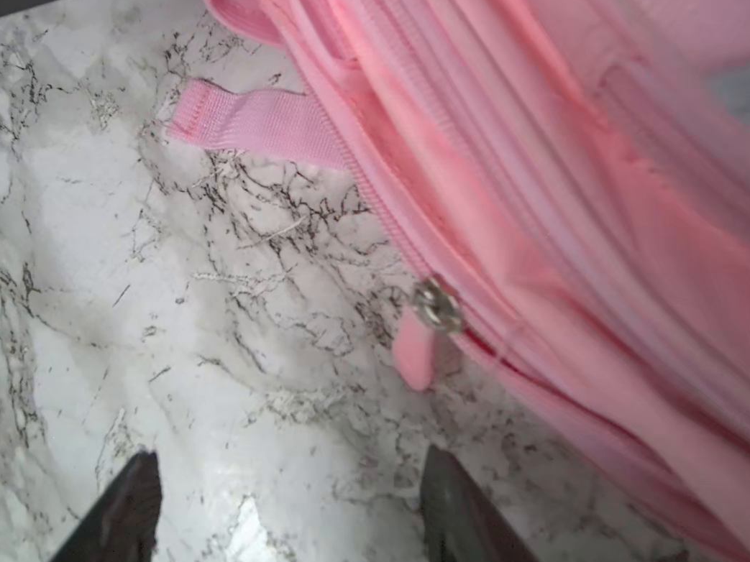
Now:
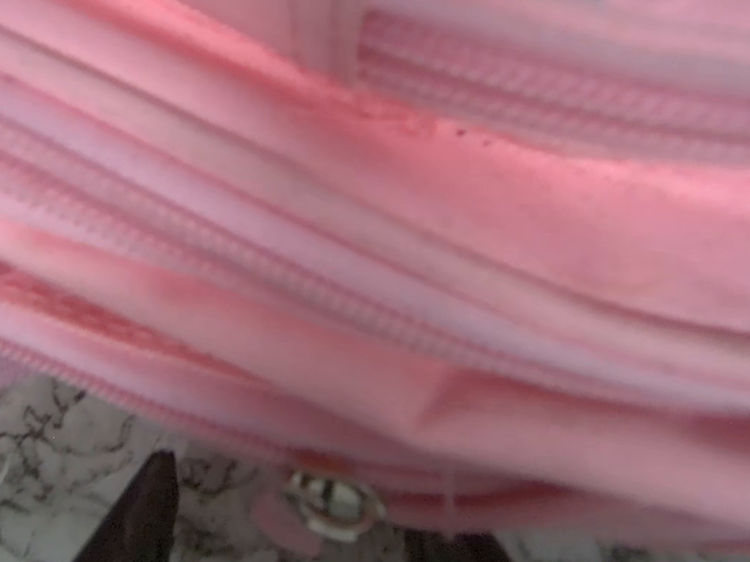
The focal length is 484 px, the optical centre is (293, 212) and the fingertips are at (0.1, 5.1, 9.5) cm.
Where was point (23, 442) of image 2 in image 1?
[313, 215]
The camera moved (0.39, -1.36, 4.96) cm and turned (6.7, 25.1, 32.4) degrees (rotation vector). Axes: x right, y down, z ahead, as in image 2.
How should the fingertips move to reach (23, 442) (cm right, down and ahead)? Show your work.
In image 1: (313, 215)
Lens distortion: small, but non-square pixels can throw off triangulation
Estimated depth: about 11.3 cm
Right of the camera: about -6.3 cm
Down from the camera: about 5.0 cm
Offset = (right, down, depth) - fingertips = (-6.3, 5.0, 11.3) - (0.1, 5.1, 9.5) = (-6.4, -0.1, 1.8) cm
Between the fingers? no
